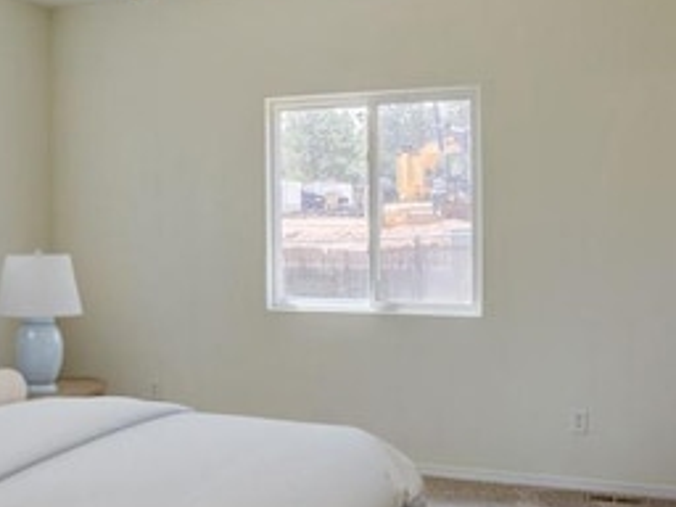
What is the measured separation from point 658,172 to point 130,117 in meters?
2.97

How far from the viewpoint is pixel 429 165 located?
198 inches

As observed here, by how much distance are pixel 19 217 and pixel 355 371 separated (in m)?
2.19

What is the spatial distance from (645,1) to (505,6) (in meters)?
0.66

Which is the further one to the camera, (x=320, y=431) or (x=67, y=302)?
(x=67, y=302)

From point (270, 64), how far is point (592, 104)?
5.76ft

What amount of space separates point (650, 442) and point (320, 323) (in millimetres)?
1796

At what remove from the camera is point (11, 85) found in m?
5.35

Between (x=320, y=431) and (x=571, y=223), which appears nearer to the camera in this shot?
(x=320, y=431)

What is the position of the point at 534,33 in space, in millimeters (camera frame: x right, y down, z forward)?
(979, -1108, 4777)

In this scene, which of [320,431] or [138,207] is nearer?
[320,431]

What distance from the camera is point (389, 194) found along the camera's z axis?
202 inches

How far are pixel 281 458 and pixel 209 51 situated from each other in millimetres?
3019

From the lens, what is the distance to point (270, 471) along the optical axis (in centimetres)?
289

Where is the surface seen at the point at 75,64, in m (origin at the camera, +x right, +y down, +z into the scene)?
(-1.63, -1.17, 5.65)

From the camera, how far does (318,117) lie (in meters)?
5.26

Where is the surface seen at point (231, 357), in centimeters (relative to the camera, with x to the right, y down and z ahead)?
(-63, 61, 535)

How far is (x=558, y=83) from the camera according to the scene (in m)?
4.76

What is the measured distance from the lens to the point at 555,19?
4.74 m

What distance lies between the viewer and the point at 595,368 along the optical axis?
471 centimetres

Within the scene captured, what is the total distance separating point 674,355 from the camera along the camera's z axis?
4605 millimetres
